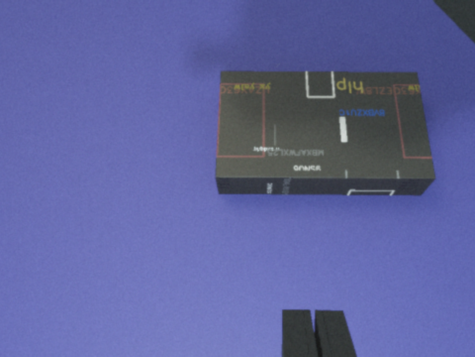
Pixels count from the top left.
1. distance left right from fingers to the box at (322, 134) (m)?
Around 0.03 m right.
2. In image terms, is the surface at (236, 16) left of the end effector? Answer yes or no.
Yes.
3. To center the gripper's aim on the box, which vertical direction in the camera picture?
Move up in the image.
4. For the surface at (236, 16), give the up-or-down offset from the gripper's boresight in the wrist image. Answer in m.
Move 0.14 m up.
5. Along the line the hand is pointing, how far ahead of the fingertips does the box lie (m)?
The box is 0.29 m ahead.
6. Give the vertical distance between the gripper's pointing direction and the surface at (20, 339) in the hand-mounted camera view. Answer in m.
Go 0.14 m down.
